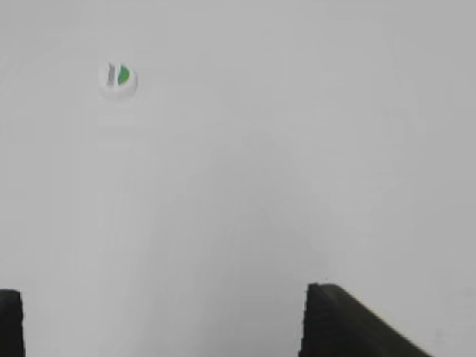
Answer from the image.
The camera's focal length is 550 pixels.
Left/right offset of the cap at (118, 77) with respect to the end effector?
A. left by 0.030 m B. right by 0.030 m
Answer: A. left by 0.030 m
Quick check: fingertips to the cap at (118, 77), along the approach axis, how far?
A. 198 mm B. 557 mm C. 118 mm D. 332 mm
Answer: D. 332 mm
